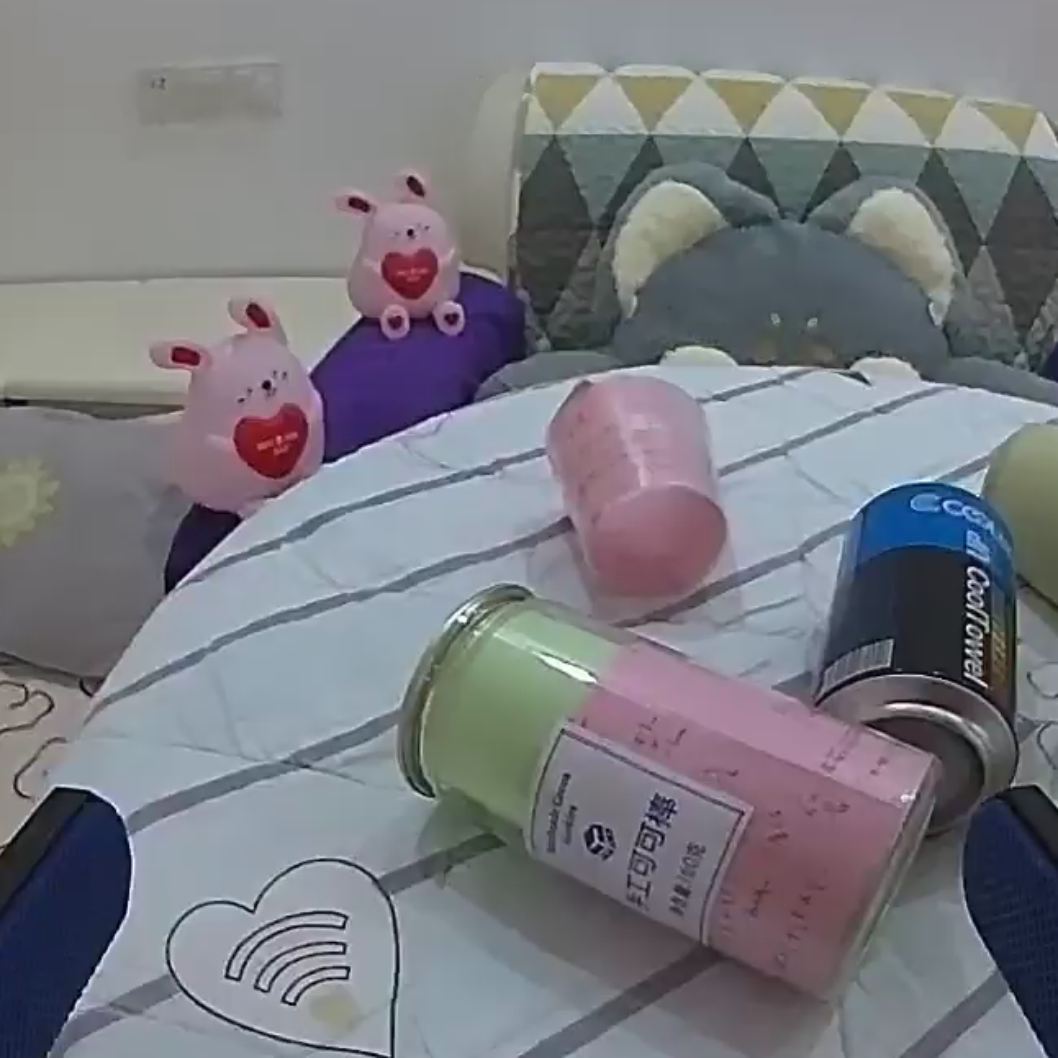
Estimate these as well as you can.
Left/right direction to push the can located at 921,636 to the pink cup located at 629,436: left.
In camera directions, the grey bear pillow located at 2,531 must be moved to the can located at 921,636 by 26.9 inches to the right, 0.3 inches down and 28.1 inches back.
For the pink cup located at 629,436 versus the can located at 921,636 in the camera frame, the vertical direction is up.
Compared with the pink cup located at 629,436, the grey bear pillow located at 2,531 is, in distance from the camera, farther.
